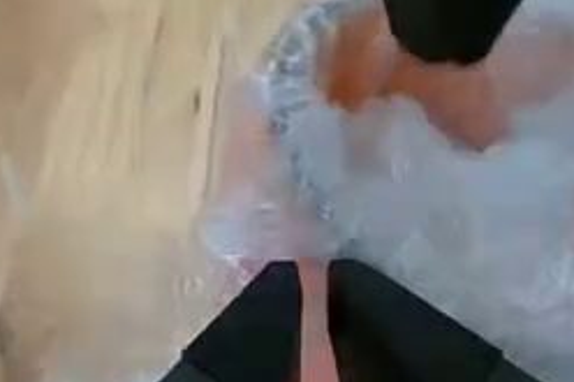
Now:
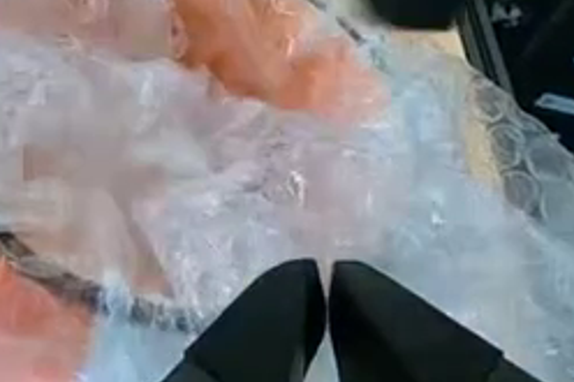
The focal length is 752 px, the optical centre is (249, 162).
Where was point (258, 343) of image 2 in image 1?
on the gripper
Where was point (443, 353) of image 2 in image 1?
on the gripper
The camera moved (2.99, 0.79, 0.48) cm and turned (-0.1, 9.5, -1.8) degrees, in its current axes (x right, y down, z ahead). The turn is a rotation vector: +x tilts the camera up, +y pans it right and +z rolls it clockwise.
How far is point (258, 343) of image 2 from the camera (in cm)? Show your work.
In image 1: it moves with the camera, so can't triangulate
Depth ~ 7.6 cm
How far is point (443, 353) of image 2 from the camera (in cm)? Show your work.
In image 1: it moves with the camera, so can't triangulate
Depth ~ 7.5 cm
